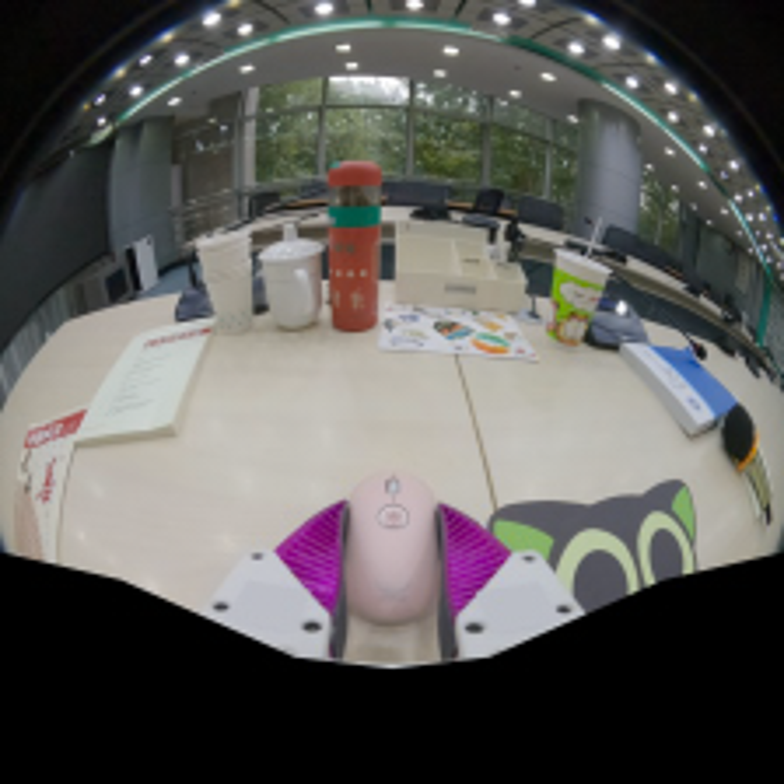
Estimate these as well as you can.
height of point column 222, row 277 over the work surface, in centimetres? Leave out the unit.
8.7

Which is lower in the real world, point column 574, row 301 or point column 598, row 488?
point column 598, row 488

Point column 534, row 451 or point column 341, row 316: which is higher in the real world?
point column 341, row 316

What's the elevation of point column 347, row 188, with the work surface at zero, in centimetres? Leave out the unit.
18.7

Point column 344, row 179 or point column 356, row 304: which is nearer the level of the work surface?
point column 356, row 304

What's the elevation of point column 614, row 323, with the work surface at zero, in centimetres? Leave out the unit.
3.6

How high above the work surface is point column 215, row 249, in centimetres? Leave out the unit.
12.7

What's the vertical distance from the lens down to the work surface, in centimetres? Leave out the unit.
19.6

